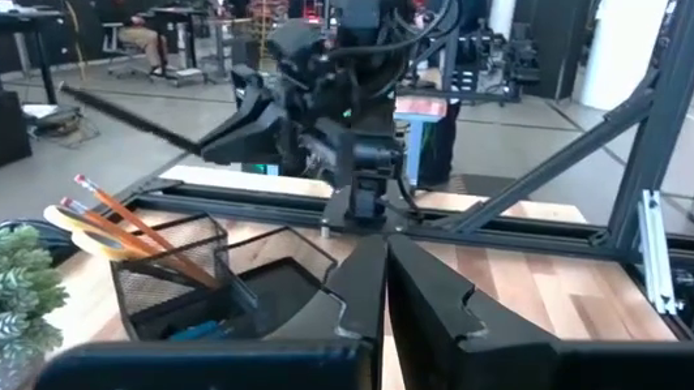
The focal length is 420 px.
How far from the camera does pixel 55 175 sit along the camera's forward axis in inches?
109.95

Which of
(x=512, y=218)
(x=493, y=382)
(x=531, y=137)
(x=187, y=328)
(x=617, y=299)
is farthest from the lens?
(x=531, y=137)

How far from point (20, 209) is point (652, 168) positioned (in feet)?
9.402

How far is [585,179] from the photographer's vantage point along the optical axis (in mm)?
2998

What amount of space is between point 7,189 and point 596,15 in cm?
517.7

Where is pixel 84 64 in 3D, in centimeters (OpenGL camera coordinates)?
(-258.5, 128.5, -412.9)

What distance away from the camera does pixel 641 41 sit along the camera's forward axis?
4003 mm

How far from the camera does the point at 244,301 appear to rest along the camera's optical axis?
44.1cm

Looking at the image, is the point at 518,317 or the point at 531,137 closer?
the point at 518,317

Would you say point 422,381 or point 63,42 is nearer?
point 422,381

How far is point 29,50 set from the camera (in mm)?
3866

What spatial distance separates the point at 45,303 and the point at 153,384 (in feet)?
1.281

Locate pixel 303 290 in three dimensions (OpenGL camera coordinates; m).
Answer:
(-0.051, -0.112, -0.503)

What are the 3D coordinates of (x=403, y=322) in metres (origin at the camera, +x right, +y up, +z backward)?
(0.011, -0.026, -0.085)

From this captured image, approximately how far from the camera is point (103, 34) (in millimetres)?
4225

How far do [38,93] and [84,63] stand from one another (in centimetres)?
52.4

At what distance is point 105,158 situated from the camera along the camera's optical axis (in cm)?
309.5

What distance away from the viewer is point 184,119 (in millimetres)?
3769

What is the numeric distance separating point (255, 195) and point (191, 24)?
180.56 inches

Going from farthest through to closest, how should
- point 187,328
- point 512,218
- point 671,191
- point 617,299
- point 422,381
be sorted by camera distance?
1. point 671,191
2. point 512,218
3. point 617,299
4. point 187,328
5. point 422,381

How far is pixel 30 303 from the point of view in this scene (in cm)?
32.9

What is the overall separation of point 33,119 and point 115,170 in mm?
1146

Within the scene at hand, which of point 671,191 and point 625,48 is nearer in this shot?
point 671,191
